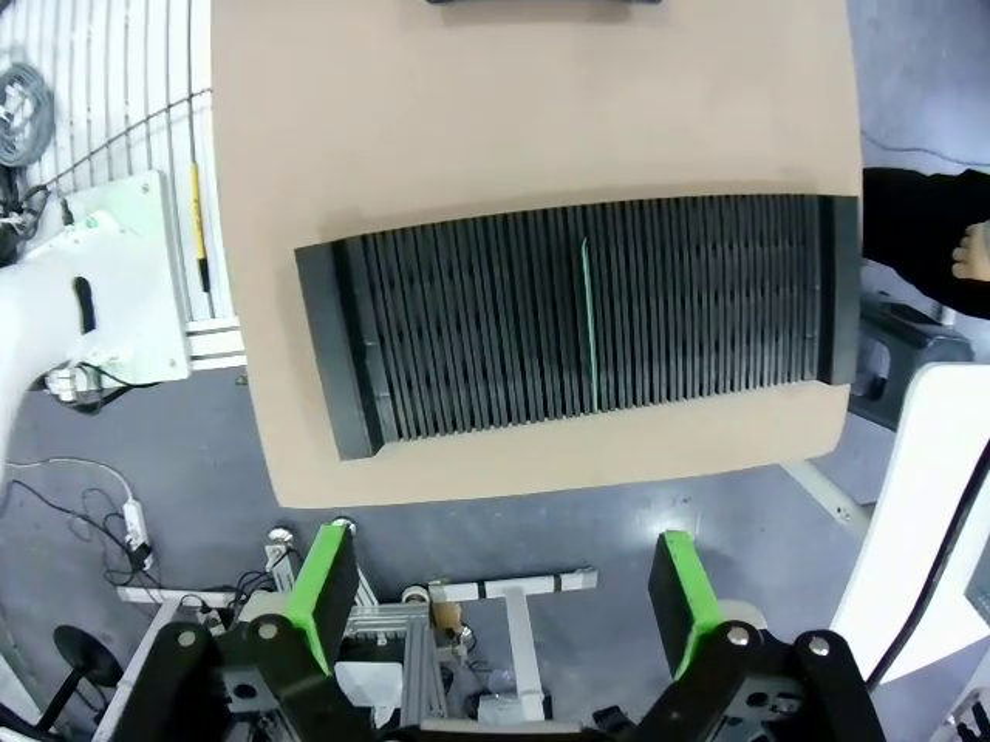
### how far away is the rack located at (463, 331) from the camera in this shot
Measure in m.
In camera coordinates, the rack located at (463, 331) has a depth of 0.443 meters.

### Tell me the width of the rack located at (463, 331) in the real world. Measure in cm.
To fit around the rack located at (463, 331), the fingers should spread 17.8 centimeters.

